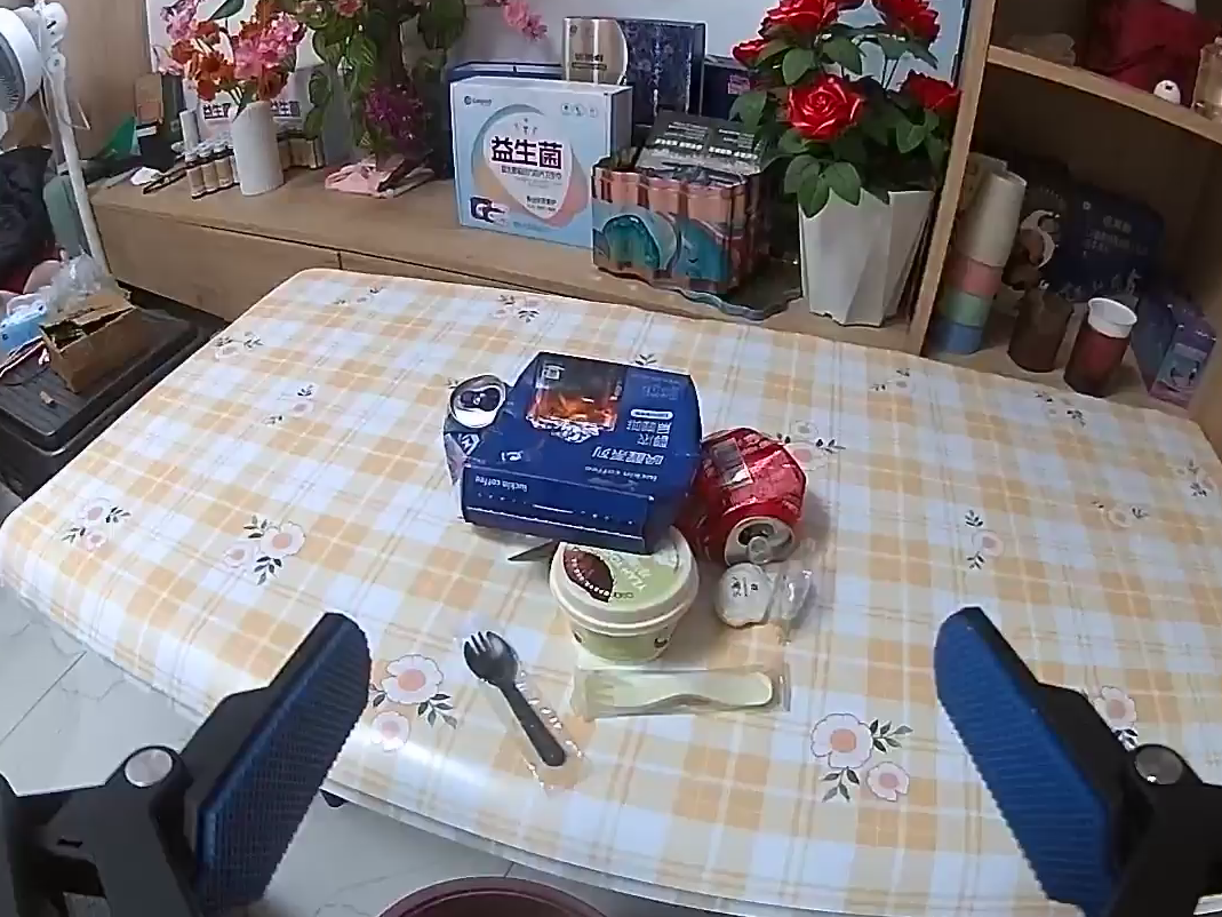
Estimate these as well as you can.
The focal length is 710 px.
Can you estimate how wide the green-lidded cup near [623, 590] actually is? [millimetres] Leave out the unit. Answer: 81
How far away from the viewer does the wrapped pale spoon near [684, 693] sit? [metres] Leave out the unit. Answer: 0.406
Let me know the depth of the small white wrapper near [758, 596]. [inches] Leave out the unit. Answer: 18.3
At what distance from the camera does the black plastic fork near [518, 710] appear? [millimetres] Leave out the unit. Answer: 393
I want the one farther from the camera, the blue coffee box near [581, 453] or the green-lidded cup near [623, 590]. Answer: blue coffee box
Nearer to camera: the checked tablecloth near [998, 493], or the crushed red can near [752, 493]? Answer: crushed red can
